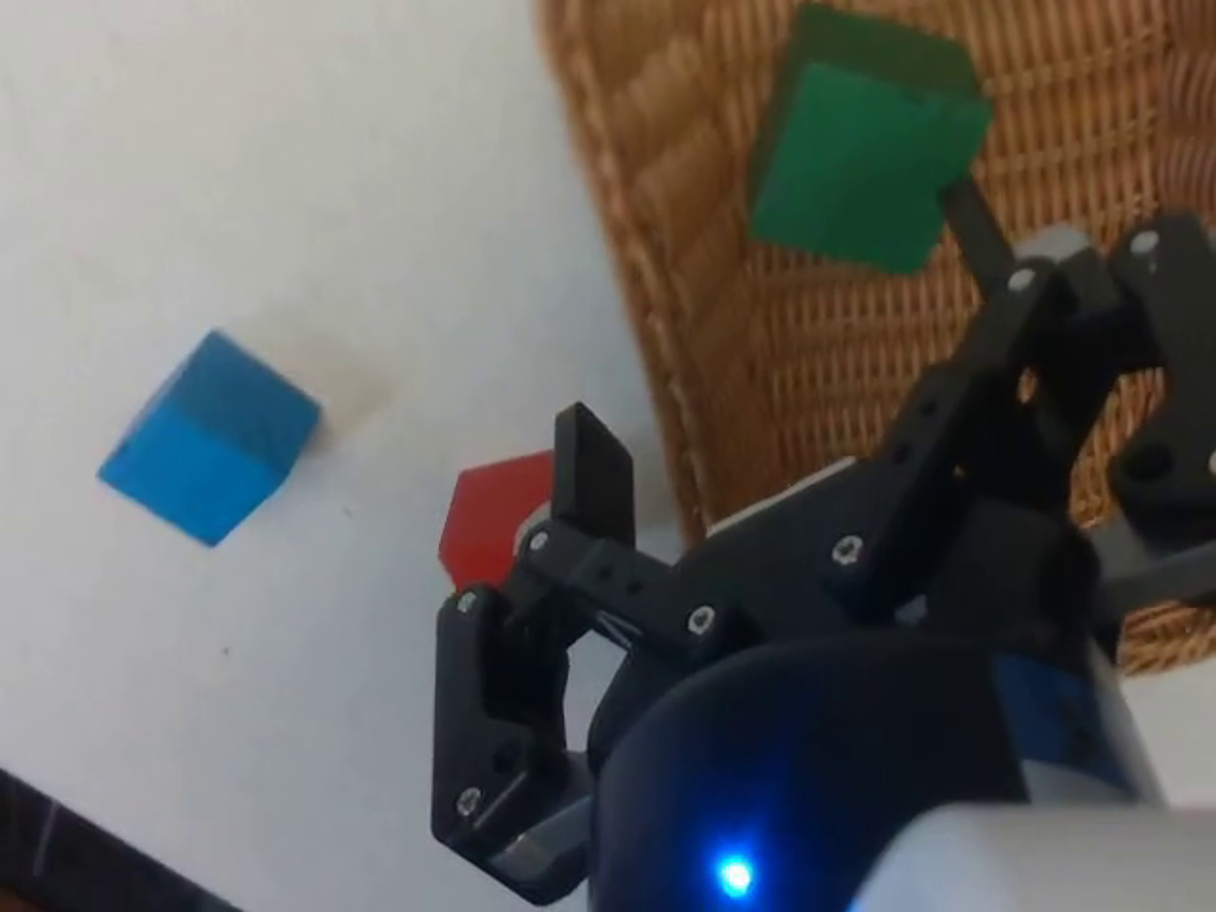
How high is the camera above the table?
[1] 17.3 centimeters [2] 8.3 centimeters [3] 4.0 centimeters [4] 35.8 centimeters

[4]

